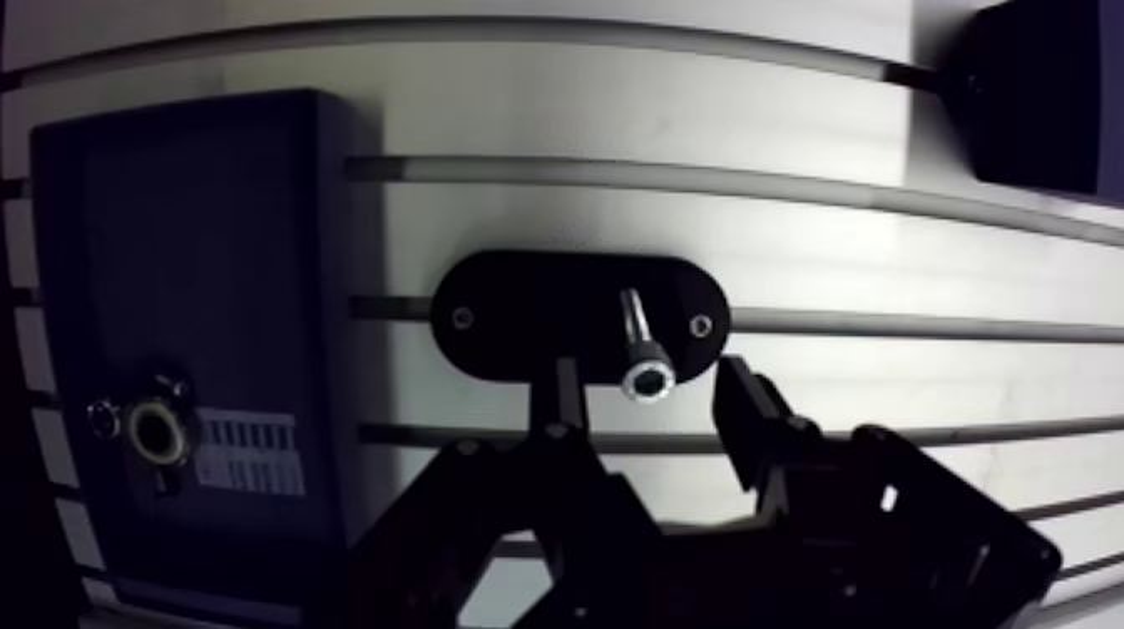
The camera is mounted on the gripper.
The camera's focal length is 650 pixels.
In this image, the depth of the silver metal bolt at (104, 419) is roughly 8.8 inches.
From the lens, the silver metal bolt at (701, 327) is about 8.8 inches away.
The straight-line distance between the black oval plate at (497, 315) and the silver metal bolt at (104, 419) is 6.9 inches.
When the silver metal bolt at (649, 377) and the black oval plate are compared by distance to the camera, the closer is the silver metal bolt.
